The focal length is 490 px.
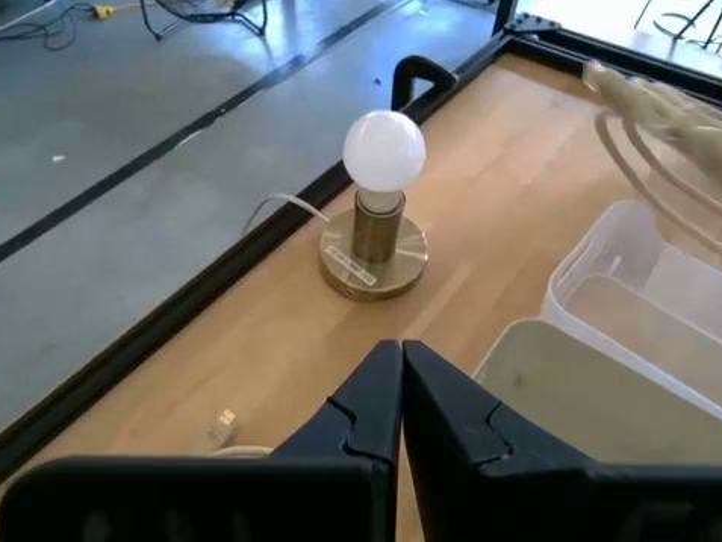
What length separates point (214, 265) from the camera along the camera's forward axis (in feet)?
1.406

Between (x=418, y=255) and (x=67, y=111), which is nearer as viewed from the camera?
(x=418, y=255)

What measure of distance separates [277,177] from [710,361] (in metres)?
1.576

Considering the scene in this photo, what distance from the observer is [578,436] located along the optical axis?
354 mm

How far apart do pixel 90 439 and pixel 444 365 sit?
35.1 centimetres

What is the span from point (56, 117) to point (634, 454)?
2.351 metres

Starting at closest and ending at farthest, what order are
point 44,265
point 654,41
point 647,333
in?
point 647,333 → point 654,41 → point 44,265

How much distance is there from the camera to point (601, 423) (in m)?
0.358

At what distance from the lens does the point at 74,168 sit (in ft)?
5.954

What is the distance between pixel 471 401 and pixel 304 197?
0.426m

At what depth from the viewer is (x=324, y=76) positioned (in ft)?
7.316

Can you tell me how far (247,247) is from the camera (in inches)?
17.62

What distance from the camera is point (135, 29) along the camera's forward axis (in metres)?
2.469

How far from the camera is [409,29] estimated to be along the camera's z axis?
2.516m

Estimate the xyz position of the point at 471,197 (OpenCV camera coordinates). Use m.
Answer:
(0.114, -0.076, 0.510)

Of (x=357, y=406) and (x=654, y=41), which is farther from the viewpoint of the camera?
(x=654, y=41)

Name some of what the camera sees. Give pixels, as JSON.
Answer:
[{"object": "smeared coil", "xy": [710, 167]}]

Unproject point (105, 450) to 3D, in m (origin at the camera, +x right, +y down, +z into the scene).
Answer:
(-0.184, 0.129, 0.345)
